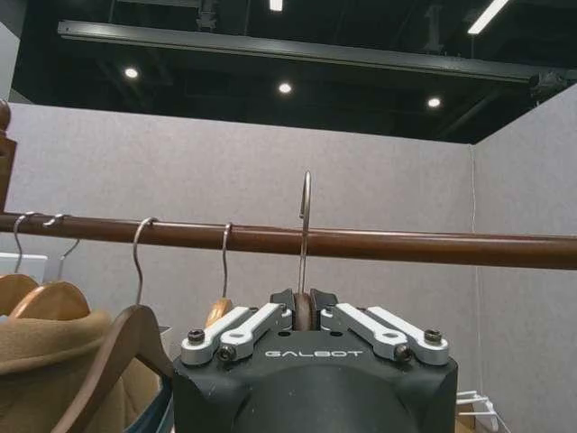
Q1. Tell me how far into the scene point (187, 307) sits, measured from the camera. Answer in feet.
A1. Maybe 6 feet.

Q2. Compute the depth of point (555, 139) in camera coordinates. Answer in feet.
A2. The camera is 5 feet from point (555, 139).

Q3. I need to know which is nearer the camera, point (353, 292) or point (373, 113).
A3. It's point (353, 292).

